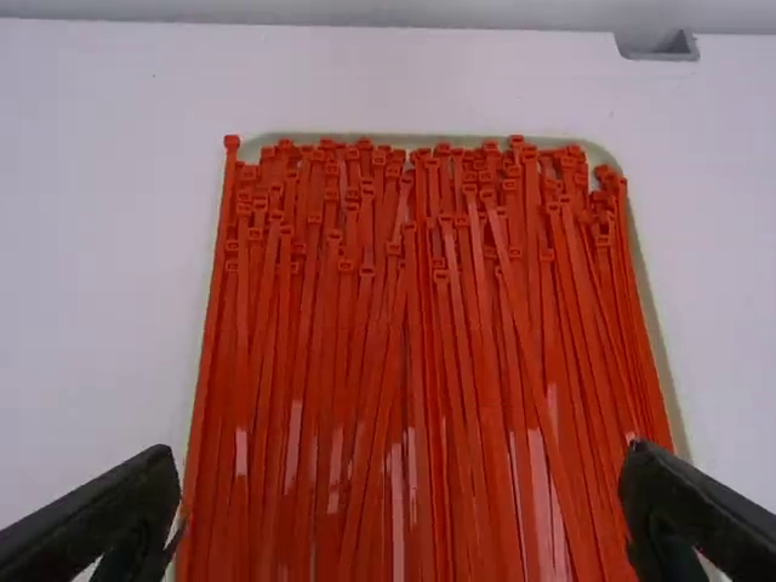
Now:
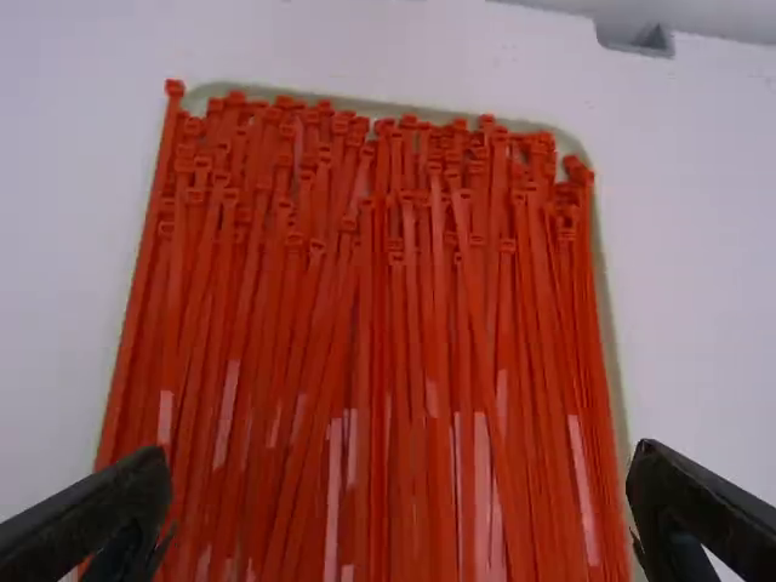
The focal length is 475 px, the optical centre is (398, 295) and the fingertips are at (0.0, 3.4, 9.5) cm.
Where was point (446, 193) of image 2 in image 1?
[482, 212]
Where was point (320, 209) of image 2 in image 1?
[367, 236]
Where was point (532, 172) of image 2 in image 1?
[565, 185]
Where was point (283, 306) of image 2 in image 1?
[339, 329]
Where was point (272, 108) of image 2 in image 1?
[317, 150]
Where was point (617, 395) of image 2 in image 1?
[670, 395]
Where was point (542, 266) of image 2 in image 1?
[582, 272]
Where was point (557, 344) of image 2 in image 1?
[604, 347]
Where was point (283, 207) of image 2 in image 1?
[333, 238]
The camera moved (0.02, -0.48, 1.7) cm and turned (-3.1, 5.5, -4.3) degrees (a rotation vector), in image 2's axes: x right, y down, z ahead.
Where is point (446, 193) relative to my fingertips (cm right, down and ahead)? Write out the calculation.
Same point in image 1: (482, 212)
Lens distortion: small
With the camera's turn undone = (482, 212) rotated by (3.1, -5.5, 4.3) degrees = (443, 191)
Shift in x = 443 − 446 = -3 px, too small to triangulate
Depth by eye ≈ 27.9 cm
Right of the camera = (x − centre x) × depth ÷ focal length = (446 − 398) × 27.9 ÷ 475 = 2.8 cm
Down from the camera = (y − centre y) × depth ÷ focal length = (193 − 295) × 27.9 ÷ 475 = -6.0 cm
Offset = (right, down, depth) − fingertips = (2.8, -6.0, 27.9) − (0.0, 3.4, 9.5) = (2.8, -9.4, 18.4) cm
Would closing now pinch that exact spot? no
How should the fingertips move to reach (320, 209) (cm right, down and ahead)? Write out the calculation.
Same point in image 1: (367, 236)
Lens distortion: small
With the camera's turn undone = (367, 236) rotated by (3.1, -5.5, 4.3) degrees = (326, 205)
Shift in x = 326 − 320 = 6 px, too small to triangulate
Depth by eye ≈ 26.4 cm
Right of the camera = (x − centre x) × depth ÷ focal length = (320 − 398) × 26.4 ÷ 475 = -4.3 cm
Down from the camera = (y − centre y) × depth ÷ focal length = (209 − 295) × 26.4 ÷ 475 = -4.8 cm
Offset = (right, down, depth) − fingertips = (-4.3, -4.8, 26.4) − (0.0, 3.4, 9.5) = (-4.3, -8.2, 16.9) cm
Would closing now pinch that exact spot? no
